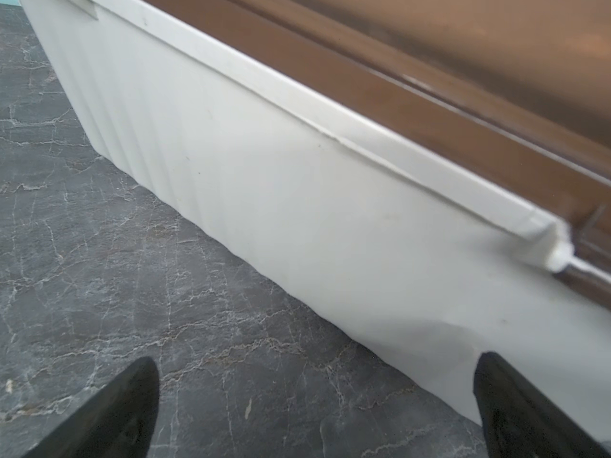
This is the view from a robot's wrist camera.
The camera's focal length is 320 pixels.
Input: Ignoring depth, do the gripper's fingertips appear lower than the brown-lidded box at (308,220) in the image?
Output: yes
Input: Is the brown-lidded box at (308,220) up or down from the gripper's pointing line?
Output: up
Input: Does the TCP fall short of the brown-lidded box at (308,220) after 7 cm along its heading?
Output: no
